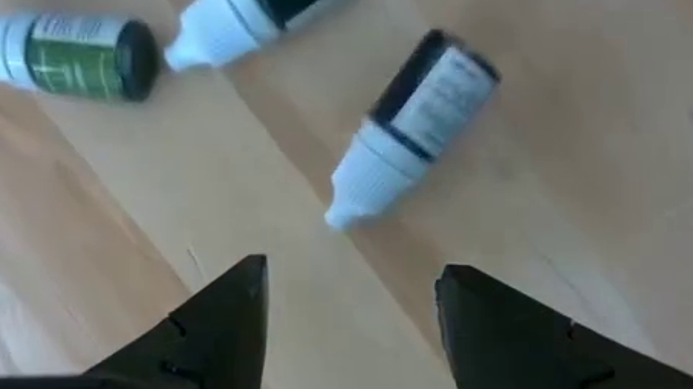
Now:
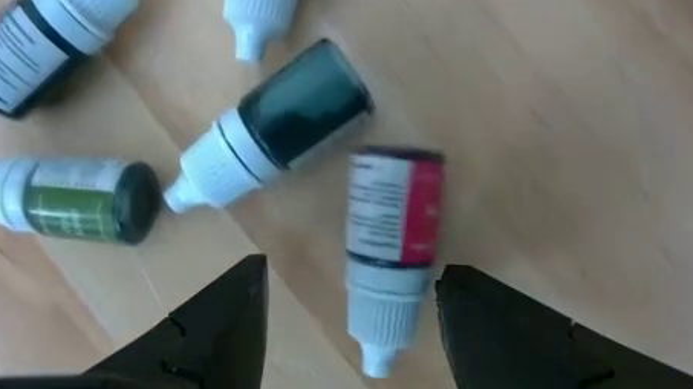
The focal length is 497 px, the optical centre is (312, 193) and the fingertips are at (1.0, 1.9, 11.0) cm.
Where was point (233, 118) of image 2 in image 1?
out of view
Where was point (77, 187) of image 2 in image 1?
[79, 41]
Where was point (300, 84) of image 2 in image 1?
out of view
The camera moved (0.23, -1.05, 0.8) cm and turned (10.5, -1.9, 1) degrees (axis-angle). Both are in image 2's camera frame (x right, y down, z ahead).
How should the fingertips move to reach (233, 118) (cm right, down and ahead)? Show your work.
Same point in image 1: out of view, so can't triangulate
Depth by eye ≈ 10.1 cm
Right of the camera = (x - centre x) · depth / focal length = (233 - 312) · 10.1 / 497 = -1.6 cm
Down from the camera = (y - centre y) · depth / focal length = (118 - 193) · 10.1 / 497 = -1.5 cm
From the fingertips = (right, down, depth) - fingertips = (-1.6, -1.5, 10.1) - (1.0, 1.9, 11.0) = (-2.6, -3.4, -0.9) cm
Is that point where the fingertips would close? no
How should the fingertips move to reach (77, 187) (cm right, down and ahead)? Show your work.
Same point in image 1: (79, 41)
Lens distortion: small
Without the rotation = (79, 41) rotated by (-10.5, 1.9, -1) degrees = (105, 141)
Shift in y = 141 - 187 = -46 px
Pixels from centre = 141 - 193 = -52 px
Depth = (focal length · move down - pixels from centre · move ahead) / shift = (497 · (-1.05) - (-52) · 0.8) / (-46) = (-521.85 - (-41.6)) / (-46) = -480.25 / (-46) = 10.4 cm
Right of the camera = (x - centre x) · depth / focal length = (77 - 312) · 10.4 / 497 = -4.9 cm
Down from the camera = (y - centre y) · depth / focal length = (187 - 193) · 10.4 / 497 = -0.1 cm
From the fingertips = (right, down, depth) - fingertips = (-4.9, -0.1, 10.4) - (1.0, 1.9, 11.0) = (-5.9, -2.0, -0.6) cm
Is that point where the fingertips would close? no
